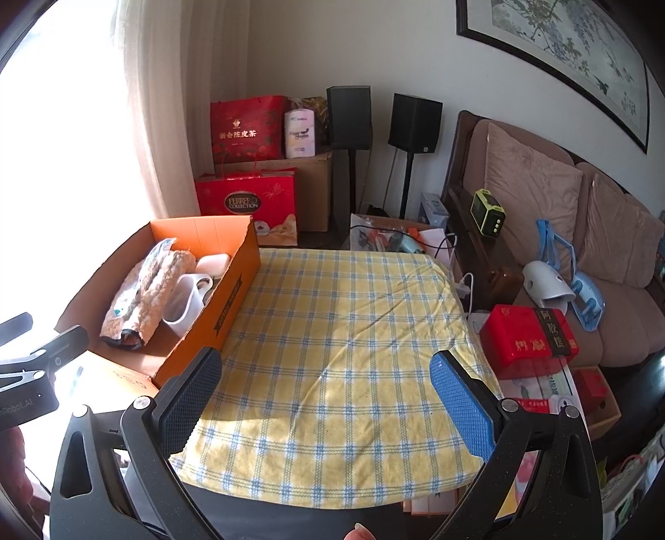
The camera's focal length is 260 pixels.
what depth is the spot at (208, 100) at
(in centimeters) 57 cm
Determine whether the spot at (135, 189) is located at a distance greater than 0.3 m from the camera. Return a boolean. True
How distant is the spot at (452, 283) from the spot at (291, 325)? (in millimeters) 307 mm
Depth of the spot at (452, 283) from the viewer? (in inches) 17 in
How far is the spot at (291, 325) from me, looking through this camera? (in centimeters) 34 cm
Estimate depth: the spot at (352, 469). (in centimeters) 19 cm
